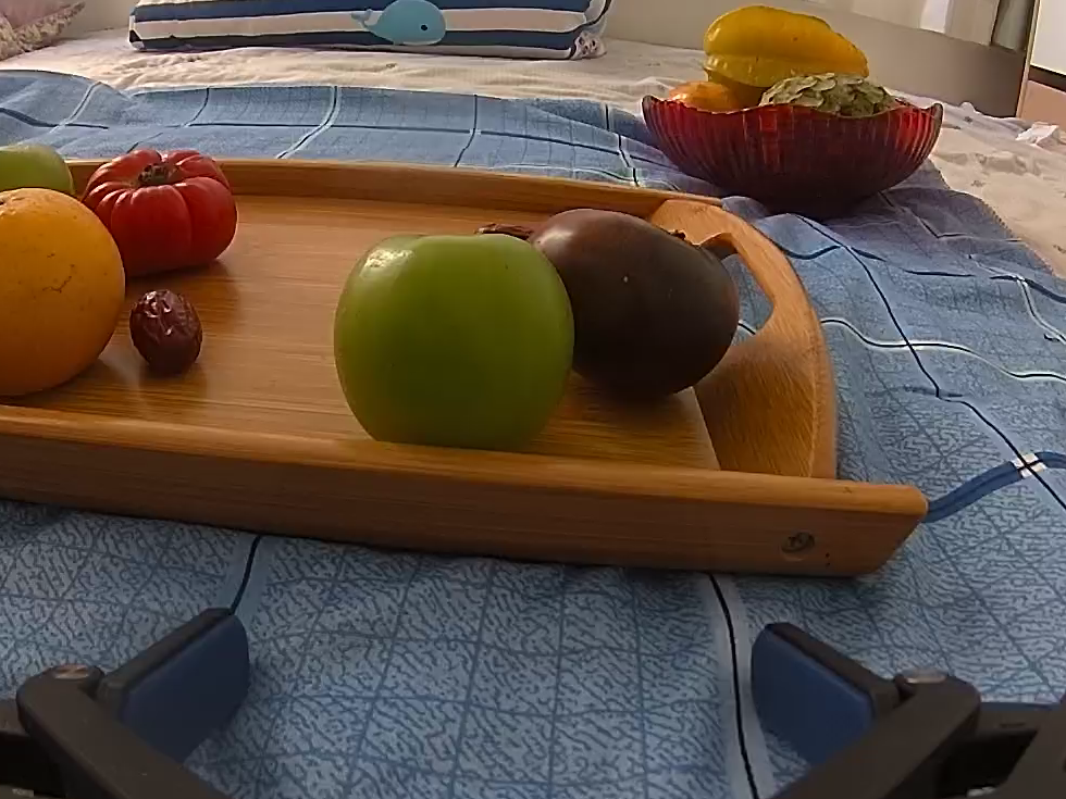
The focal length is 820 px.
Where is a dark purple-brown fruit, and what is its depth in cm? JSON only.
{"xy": [647, 297], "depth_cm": 20.6}
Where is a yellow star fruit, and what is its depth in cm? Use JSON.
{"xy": [780, 41], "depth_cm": 49.9}
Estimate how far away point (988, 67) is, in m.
1.420
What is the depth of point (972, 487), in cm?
20.6
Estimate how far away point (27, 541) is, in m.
0.167
